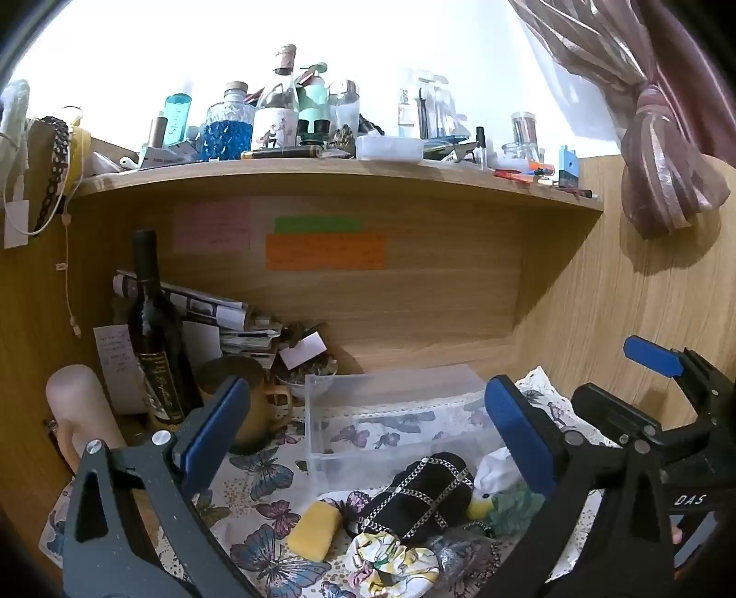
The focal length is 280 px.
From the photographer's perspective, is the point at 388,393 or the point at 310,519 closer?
the point at 310,519

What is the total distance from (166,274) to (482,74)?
77.0cm

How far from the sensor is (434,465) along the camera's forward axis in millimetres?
253

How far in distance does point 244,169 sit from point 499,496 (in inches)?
15.18

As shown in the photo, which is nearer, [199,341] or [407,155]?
[407,155]

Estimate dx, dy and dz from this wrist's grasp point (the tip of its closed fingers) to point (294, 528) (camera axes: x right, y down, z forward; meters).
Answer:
(-0.067, 0.179, 0.060)

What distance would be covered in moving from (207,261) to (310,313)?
0.208 m

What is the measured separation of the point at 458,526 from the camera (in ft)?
0.653

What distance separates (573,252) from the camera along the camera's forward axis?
0.404 m

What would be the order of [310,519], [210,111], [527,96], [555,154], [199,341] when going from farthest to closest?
[527,96], [555,154], [199,341], [210,111], [310,519]

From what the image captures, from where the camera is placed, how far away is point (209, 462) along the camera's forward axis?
6.6 cm

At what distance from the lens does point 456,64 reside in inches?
16.80

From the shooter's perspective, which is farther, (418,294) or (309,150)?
(418,294)

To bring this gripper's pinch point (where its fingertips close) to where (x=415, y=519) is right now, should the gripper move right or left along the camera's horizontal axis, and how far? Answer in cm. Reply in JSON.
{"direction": "right", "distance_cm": 4.4}

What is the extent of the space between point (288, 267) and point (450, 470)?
0.388m

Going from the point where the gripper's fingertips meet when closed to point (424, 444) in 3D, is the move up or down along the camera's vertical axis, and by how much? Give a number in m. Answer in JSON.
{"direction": "down", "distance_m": 0.118}

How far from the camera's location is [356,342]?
1.722 ft

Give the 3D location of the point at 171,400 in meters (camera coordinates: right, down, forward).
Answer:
(-0.224, 0.118, 0.251)

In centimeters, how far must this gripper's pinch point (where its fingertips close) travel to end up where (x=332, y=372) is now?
33.3

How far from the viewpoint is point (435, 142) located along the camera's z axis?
0.267m

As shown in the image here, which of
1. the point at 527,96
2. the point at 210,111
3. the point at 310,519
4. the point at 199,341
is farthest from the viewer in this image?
the point at 527,96

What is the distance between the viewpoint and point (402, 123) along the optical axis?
0.405 m

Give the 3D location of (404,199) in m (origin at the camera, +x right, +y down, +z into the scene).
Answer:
(0.066, -0.172, 0.474)

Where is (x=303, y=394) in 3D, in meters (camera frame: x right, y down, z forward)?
(-0.100, 0.152, 0.420)

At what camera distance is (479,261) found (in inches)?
21.06

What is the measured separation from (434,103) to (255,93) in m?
0.301

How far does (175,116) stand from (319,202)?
10.93 inches
